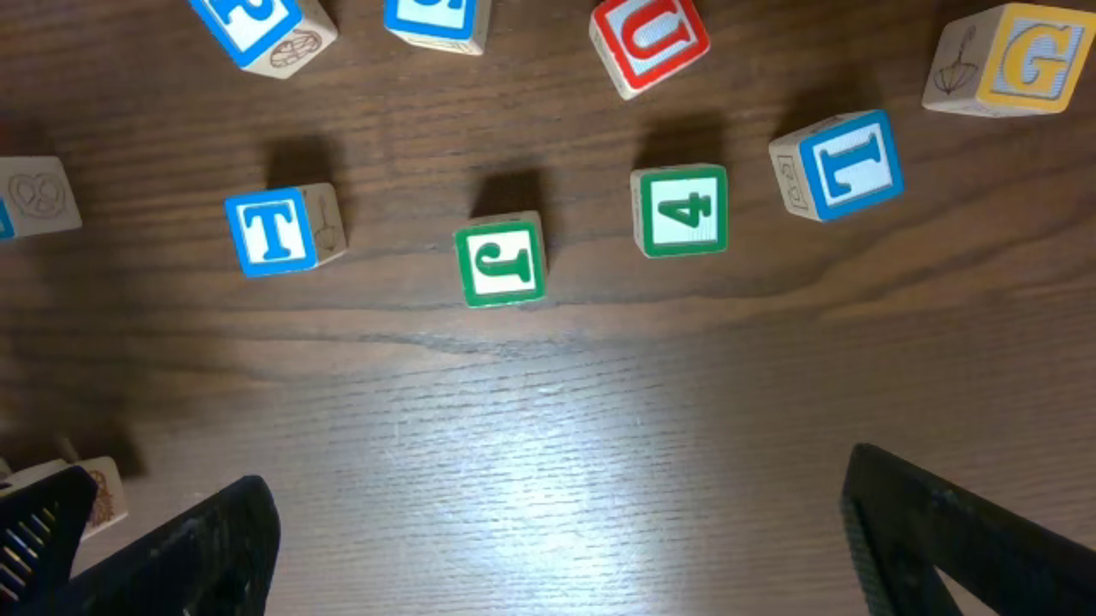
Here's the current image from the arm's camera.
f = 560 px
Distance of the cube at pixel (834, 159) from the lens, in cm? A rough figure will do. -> Approximately 19 cm.
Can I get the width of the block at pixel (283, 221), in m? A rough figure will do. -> I'd estimate 0.04 m.
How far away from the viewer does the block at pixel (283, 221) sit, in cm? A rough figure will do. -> Its depth is about 20 cm.
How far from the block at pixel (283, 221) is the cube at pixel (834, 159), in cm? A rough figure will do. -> Somewhere around 20 cm.
